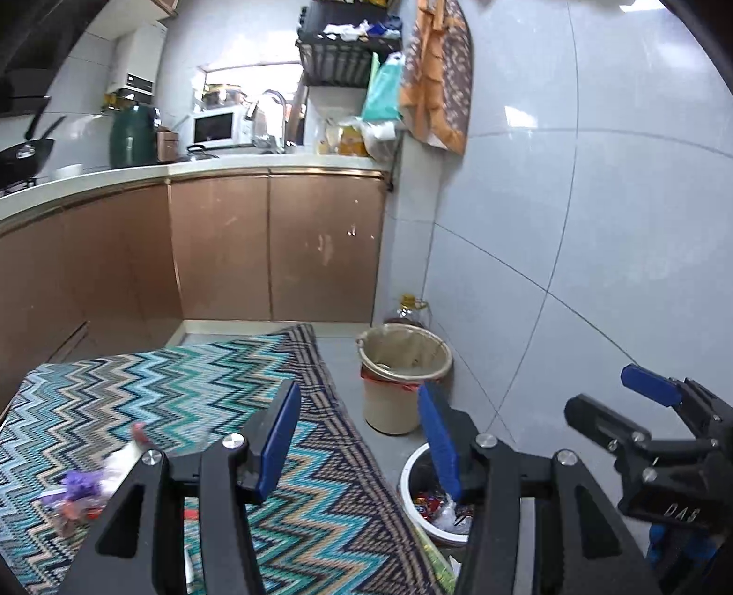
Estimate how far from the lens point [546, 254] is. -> It's roughly 44.4 centimetres from the lens.
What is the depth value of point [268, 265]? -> Maybe 112.8 centimetres.
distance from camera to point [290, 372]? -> Close to 39.0 centimetres.
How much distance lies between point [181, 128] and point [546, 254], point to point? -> Just about 184.0 centimetres.
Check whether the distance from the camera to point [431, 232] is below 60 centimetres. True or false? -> False
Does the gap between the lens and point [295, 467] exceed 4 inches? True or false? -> True
